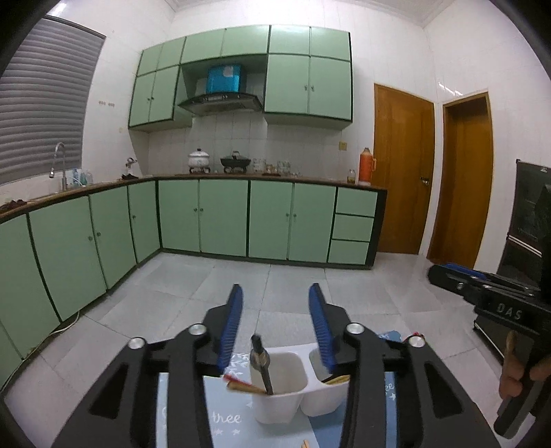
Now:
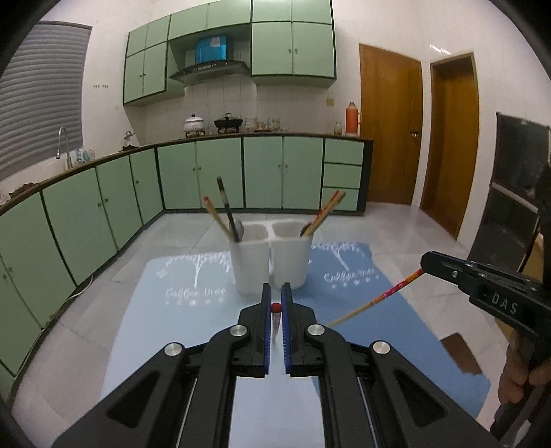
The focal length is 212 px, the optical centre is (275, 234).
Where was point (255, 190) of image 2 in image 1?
[259, 239]
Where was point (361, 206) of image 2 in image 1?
[369, 260]
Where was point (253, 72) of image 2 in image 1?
[266, 109]
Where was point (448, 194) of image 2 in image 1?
[457, 243]
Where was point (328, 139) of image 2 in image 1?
[341, 188]
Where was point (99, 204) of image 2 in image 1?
[90, 237]
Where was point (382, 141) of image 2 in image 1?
[393, 188]
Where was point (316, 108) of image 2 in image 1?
[328, 151]
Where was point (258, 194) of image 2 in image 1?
[262, 243]
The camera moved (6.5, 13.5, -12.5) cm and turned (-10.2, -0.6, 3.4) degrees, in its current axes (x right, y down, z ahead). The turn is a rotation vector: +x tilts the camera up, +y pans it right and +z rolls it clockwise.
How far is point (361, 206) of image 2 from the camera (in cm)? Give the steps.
Same point in image 1: (369, 260)
Lens distortion: too large to triangulate
Depth by eye ≈ 198.9 cm
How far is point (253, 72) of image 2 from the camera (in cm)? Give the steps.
Same point in image 1: (266, 109)
Lens distortion: too large to triangulate
Depth by eye ≈ 152.5 cm
